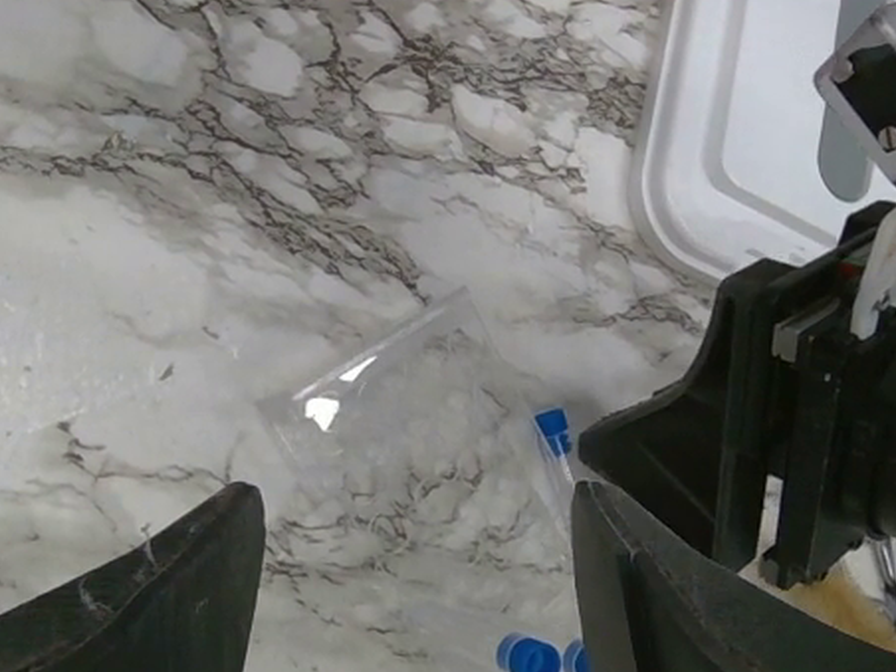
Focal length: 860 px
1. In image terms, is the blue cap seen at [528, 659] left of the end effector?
nope
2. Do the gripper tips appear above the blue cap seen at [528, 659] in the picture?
yep
